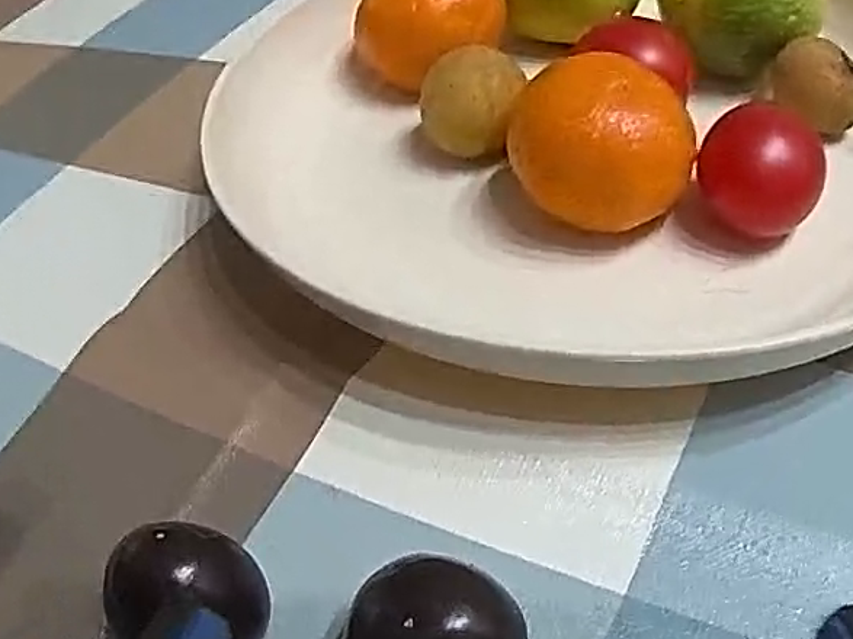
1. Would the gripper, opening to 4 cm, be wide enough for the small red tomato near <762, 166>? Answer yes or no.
Yes
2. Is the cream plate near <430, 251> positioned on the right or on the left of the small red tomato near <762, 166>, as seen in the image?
Left
